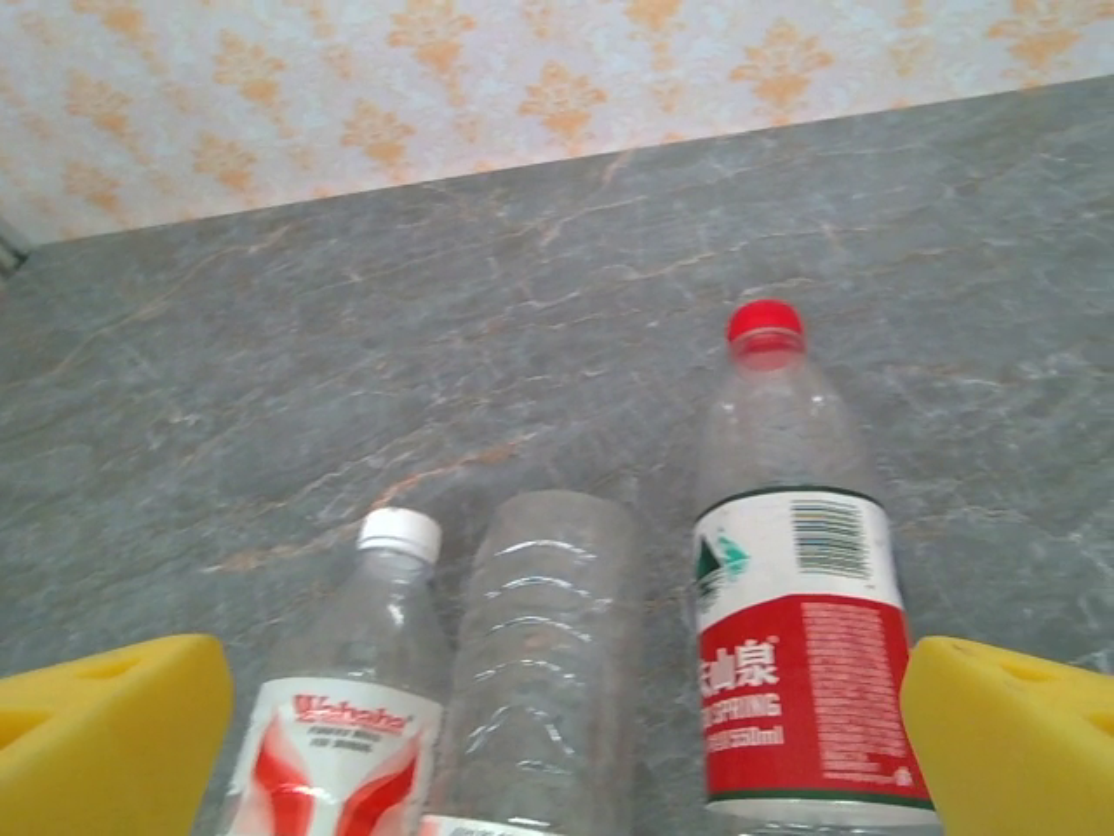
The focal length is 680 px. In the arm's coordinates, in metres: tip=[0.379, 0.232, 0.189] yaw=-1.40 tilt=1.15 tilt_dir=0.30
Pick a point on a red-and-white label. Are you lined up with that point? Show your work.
Red-and-white label: at (803, 619)
Going straight down, the gripper lands at: (697, 820)
Error right in the picture ≈ 0.039 m
Error up in the picture ≈ 0.046 m
Picture right, in the arm's axes = (cos(yaw), sin(yaw)) = (cos(-1.40), sin(-1.40)) = (0.170, -0.985)
Picture up, in the arm's axes = (-sin(yaw), cos(yaw)) = (0.985, 0.170)
Move = error right * picture right + error up * picture up = 0.039 * (0.170, -0.985) + 0.046 * (0.985, 0.170) = (0.052, -0.031) m
Goal = tip + move = (0.379, 0.232) + (0.052, -0.031) = (0.431, 0.201) m
Length of the move = sqrt(0.052^2 + (-0.031)^2) = 0.061 m
Lined up (within 0.02 m)? 0.061 >= 0.02, so no
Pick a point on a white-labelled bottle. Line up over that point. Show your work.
White-labelled bottle: at (335, 761)
Going straight down, the gripper lands at: (697, 820)
Error right in the picture ≈ -0.105 m
Error up in the picture ≈ 0.015 m
Picture right, in the arm's axes = (cos(yaw), sin(yaw)) = (cos(-1.40), sin(-1.40)) = (0.170, -0.985)
Picture up, in the arm's axes = (-sin(yaw), cos(yaw)) = (0.985, 0.170)
Move = error right * picture right + error up * picture up = -0.105 * (0.170, -0.985) + 0.015 * (0.985, 0.170) = (-0.003, 0.106) m
Goal = tip + move = (0.379, 0.232) + (-0.003, 0.106) = (0.376, 0.338) m
Length of the move = sqrt((-0.003)^2 + 0.106^2) = 0.106 m
Lined up before moving (within 0.02 m)? 0.106 >= 0.02, so no
